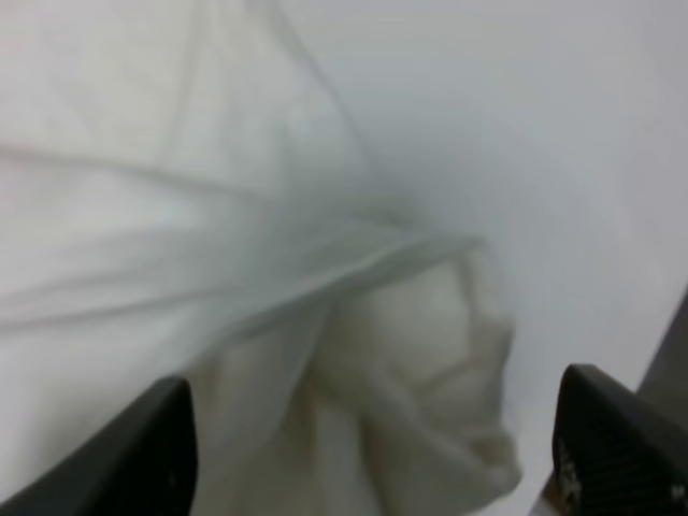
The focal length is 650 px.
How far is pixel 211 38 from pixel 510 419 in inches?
8.25

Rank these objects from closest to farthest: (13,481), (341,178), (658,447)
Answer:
(658,447) → (13,481) → (341,178)

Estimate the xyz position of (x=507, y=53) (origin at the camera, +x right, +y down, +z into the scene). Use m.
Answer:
(0.072, -0.095, 0.299)

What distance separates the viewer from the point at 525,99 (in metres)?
0.304

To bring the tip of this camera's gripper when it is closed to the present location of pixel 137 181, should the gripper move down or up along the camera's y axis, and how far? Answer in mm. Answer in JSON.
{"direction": "up", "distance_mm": 58}

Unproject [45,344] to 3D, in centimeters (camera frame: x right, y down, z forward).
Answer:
(-9.4, 2.6, 20.4)

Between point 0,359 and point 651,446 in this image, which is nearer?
point 651,446

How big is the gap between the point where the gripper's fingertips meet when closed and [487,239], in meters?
0.193

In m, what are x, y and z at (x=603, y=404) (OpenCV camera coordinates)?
(0.039, 0.022, 0.101)

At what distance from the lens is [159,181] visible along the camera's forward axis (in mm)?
227

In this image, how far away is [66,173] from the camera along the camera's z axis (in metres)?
0.211

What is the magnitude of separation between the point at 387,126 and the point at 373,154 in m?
0.014

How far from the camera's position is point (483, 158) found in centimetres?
29.6

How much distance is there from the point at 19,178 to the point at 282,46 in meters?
0.109

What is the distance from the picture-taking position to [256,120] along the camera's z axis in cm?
25.0

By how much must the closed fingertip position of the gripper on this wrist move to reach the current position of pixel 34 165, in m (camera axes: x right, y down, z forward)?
(-0.102, -0.061, 0.083)

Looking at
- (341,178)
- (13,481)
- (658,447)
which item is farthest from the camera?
(341,178)

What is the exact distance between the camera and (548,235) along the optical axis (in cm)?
31.4

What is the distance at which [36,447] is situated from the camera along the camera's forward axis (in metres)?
0.199

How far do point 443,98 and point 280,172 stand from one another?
8.4cm

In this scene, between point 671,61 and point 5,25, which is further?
point 671,61

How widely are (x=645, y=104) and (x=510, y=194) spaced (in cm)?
10.0

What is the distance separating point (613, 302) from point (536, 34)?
13.8 cm

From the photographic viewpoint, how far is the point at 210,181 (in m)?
0.237

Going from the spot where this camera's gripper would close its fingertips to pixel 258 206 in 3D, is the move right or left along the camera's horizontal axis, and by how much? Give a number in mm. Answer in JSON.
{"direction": "left", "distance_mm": 38}

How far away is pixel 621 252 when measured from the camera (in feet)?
1.099

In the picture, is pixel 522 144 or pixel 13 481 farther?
pixel 522 144
